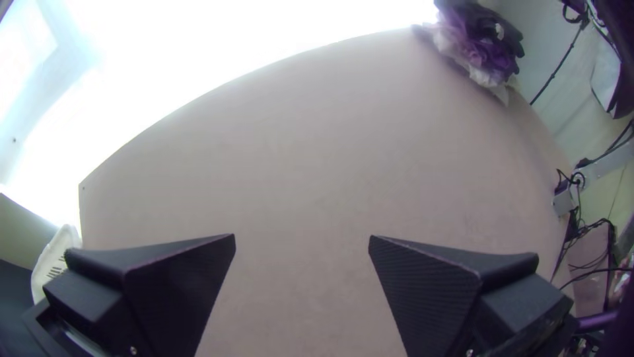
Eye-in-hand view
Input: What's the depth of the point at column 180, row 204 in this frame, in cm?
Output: Approx. 30.8 cm.
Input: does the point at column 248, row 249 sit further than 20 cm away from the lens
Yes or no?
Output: Yes.
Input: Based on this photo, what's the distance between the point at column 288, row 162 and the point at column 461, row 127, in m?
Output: Approx. 0.352 m.
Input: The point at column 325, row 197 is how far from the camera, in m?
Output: Approx. 0.312 m.
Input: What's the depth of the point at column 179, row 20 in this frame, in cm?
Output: Approx. 34.0 cm.
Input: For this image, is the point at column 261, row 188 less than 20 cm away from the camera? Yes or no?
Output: No.
